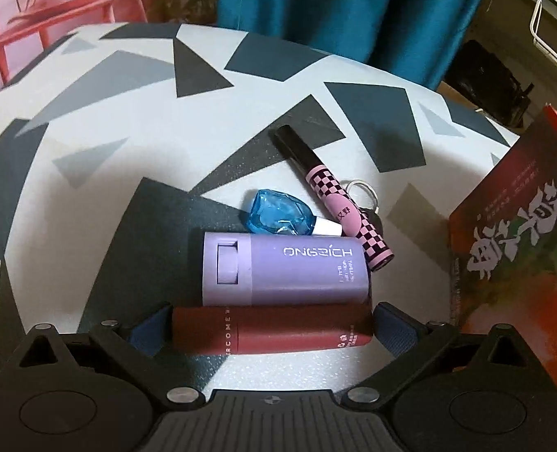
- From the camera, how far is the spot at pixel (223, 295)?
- 14.1cm.
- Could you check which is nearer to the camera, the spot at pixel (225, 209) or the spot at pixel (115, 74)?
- The spot at pixel (225, 209).
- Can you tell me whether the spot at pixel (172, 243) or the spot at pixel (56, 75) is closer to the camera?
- The spot at pixel (172, 243).
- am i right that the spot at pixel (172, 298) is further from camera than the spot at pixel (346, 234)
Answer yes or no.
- No.
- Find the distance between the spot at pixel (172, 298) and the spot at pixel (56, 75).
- 29.0cm.
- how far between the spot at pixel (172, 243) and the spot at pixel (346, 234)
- 10.3cm.
